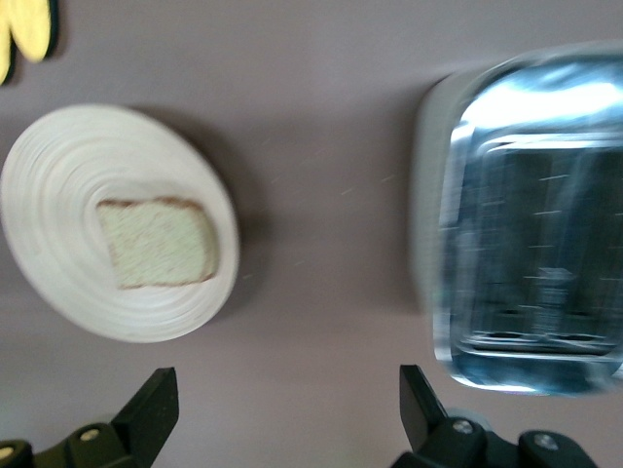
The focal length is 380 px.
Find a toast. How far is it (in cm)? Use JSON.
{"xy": [161, 245], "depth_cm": 47.7}
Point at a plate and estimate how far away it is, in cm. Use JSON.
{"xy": [58, 274], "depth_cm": 51.3}
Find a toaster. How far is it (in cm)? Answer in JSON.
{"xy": [530, 224], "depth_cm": 25.9}
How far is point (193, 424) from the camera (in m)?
0.593
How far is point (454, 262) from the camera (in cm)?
26.7
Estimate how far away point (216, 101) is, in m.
0.423
